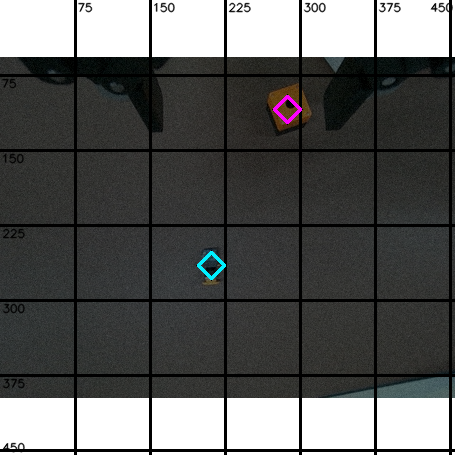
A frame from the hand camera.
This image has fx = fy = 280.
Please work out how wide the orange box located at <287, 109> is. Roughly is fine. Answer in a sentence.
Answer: The width of the orange box located at <287, 109> is 8cm.
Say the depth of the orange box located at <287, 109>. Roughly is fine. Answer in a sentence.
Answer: Along the camera's viewing axis, the orange box located at <287, 109> is 59cm out.
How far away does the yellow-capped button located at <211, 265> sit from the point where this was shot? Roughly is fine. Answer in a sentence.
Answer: The range from the camera to the yellow-capped button located at <211, 265> is 60cm.
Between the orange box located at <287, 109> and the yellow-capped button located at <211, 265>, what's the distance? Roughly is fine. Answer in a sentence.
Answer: Measured in 3D, the distance from the orange box located at <287, 109> to the yellow-capped button located at <211, 265> is 38cm.
